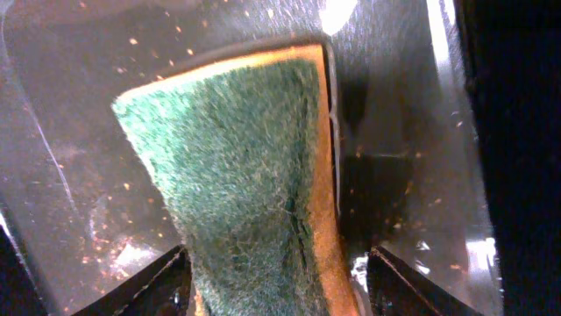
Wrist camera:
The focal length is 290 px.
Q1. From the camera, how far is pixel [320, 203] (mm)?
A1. 72

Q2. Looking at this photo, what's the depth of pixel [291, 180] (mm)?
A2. 67

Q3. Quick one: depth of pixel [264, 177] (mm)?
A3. 66

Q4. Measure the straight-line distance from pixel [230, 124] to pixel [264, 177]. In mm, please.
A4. 14

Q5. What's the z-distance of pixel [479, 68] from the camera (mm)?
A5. 75

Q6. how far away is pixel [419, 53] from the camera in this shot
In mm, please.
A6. 80

